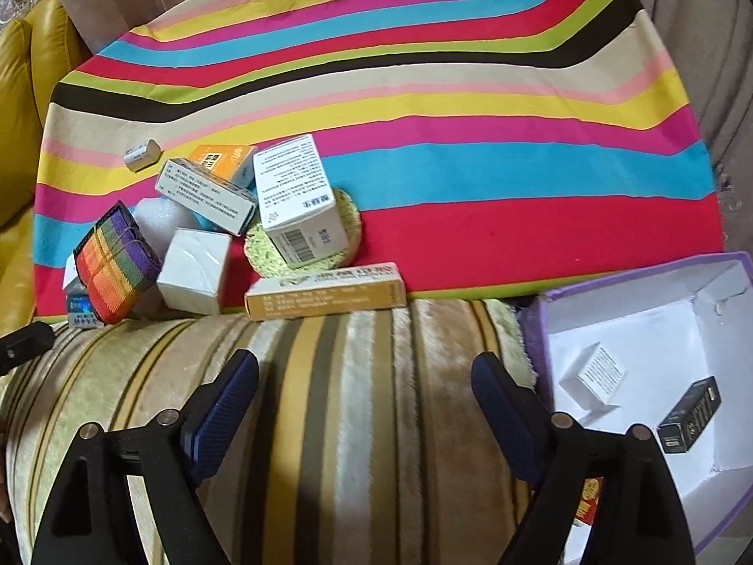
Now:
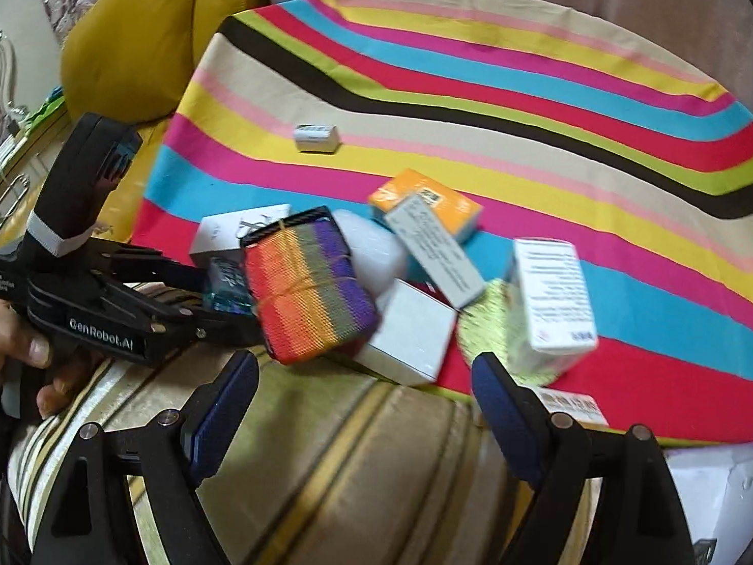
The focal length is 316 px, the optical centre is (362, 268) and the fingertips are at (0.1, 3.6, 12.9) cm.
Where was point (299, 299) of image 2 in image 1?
[105, 270]
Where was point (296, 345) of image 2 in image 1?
[110, 305]
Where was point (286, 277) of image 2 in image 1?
[97, 260]
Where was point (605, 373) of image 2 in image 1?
[414, 237]
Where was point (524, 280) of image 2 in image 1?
[258, 181]
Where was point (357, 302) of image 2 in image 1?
[138, 254]
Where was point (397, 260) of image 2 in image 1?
[178, 216]
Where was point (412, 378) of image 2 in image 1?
[205, 301]
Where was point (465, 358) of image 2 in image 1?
[254, 271]
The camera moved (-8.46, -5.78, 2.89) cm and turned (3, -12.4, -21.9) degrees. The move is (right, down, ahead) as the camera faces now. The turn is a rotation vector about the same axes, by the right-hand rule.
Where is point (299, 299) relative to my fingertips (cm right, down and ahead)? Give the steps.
Same point in image 1: (105, 270)
Lens distortion: too large to triangulate
Depth: about 14.8 cm
Right of the camera = (x - centre x) * depth / focal length = (299 - 362) * 14.8 / 316 = -3.0 cm
Down from the camera = (y - centre y) * depth / focal length = (299 - 268) * 14.8 / 316 = 1.5 cm
From the fingertips = (right, down, depth) - fingertips = (-3.0, 1.5, 14.8) - (0.1, 3.6, 12.9) = (-3.1, -2.1, 1.9) cm
Between the fingers? no
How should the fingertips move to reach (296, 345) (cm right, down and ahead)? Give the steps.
Same point in image 1: (110, 305)
Lens distortion: too large to triangulate
Depth: about 14.0 cm
Right of the camera: about -3.1 cm
Down from the camera: about 3.6 cm
From the fingertips = (right, down, depth) - fingertips = (-3.1, 3.6, 14.0) - (0.1, 3.6, 12.9) = (-3.2, 0.0, 1.1) cm
Between the fingers? maybe
